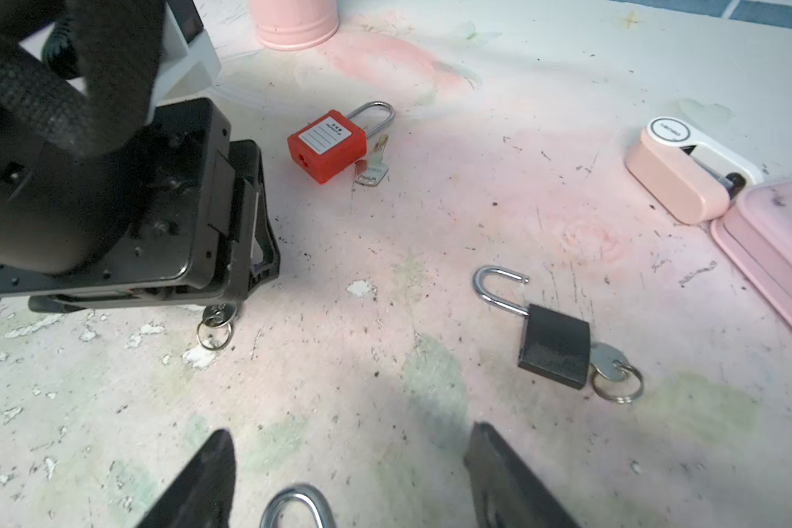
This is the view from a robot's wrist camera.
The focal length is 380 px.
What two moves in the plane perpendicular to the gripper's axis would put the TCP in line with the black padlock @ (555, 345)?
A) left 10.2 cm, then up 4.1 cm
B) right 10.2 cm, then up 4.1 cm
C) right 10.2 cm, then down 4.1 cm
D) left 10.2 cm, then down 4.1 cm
C)
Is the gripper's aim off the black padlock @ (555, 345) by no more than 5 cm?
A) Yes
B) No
B)
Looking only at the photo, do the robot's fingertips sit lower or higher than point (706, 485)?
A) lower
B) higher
B)
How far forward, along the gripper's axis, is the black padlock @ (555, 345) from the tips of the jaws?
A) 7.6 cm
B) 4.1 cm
A)
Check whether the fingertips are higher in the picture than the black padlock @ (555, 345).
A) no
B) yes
A)
